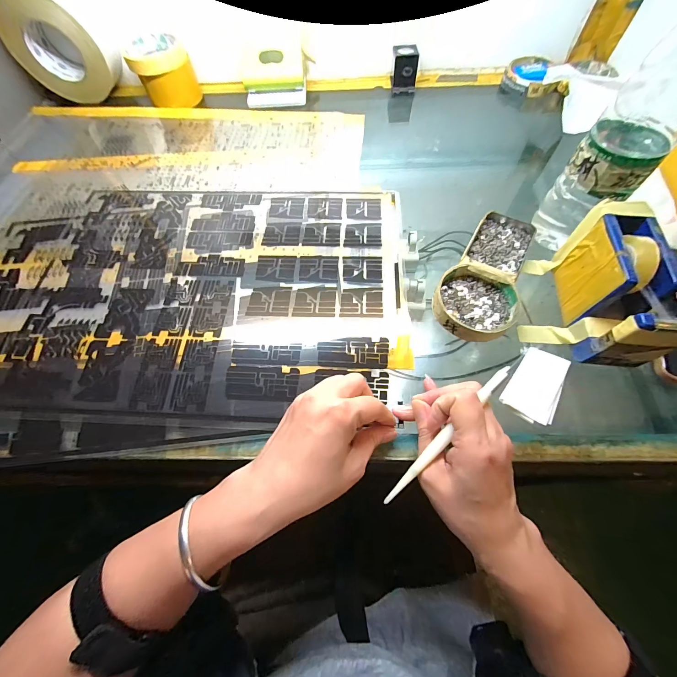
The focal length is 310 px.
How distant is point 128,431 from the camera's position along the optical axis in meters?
0.285

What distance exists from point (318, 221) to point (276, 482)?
0.305 m

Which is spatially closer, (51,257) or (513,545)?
(513,545)

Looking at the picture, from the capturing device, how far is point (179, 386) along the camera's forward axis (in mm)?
295

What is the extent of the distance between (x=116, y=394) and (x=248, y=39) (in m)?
0.577

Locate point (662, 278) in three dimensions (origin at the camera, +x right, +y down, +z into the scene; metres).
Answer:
(0.265, -0.049, 0.254)

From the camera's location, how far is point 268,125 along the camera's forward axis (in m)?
0.498

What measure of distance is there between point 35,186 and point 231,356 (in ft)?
1.368

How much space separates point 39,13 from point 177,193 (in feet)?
1.145

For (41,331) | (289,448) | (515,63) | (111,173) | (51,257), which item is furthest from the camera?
(515,63)

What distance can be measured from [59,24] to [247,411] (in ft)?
2.136

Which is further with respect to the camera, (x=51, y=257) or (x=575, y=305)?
(x=51, y=257)

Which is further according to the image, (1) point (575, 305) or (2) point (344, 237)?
(2) point (344, 237)

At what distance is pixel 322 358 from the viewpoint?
30.1 cm

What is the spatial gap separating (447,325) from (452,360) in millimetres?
192

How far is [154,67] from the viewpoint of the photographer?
0.496 m

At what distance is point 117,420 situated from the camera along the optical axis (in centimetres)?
28.7

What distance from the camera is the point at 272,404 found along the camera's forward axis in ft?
0.939

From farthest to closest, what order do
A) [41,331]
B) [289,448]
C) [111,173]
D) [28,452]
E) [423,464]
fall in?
[111,173], [41,331], [28,452], [423,464], [289,448]

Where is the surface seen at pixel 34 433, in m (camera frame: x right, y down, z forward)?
(-0.283, 0.088, 0.288)

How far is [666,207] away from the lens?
39.1cm

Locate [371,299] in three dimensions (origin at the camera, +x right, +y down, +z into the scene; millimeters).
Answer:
(35, -41, 329)

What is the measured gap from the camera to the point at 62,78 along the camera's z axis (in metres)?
0.523
